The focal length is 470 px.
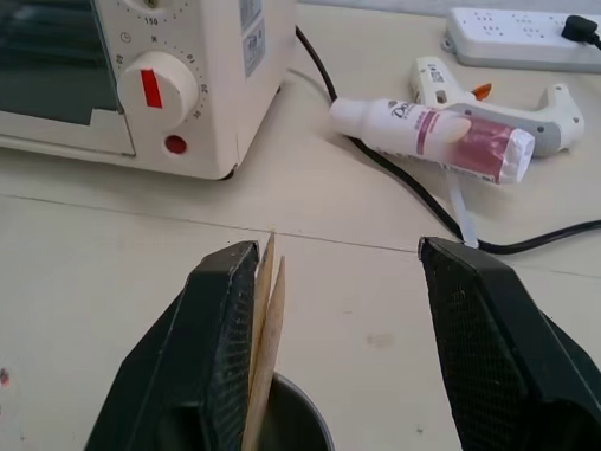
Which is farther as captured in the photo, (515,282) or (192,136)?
(192,136)

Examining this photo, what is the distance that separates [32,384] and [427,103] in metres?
0.32

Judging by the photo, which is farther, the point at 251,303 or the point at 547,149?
the point at 547,149

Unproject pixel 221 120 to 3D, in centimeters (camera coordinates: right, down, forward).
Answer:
(-4.4, -5.9, 26.5)

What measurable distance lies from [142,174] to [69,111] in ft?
0.20

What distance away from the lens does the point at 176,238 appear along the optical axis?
0.967ft

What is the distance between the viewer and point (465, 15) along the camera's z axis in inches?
19.21

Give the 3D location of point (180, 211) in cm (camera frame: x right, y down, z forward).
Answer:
(-7.8, -0.9, 30.8)

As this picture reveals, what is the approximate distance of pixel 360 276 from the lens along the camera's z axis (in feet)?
0.91

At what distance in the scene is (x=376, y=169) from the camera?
0.34 meters

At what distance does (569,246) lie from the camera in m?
0.29

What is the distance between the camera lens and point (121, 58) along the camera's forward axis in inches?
9.88

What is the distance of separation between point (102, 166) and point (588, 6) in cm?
55.6

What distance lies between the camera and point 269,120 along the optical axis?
1.248 ft

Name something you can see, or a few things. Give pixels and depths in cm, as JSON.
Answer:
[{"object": "glue gun", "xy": [524, 117], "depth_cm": 34.1}, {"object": "tube", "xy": [430, 135], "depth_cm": 30.0}]

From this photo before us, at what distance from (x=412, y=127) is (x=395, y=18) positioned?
11.96 inches

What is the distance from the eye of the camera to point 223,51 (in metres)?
0.24

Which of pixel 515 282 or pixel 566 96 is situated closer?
pixel 515 282
